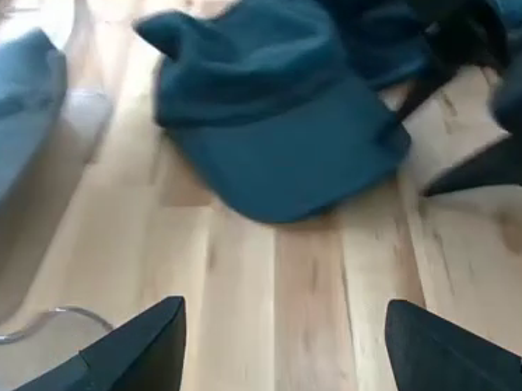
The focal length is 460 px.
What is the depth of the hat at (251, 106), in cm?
32.7
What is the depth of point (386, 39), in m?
0.396
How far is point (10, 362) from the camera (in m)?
0.259
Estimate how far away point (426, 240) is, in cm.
29.2
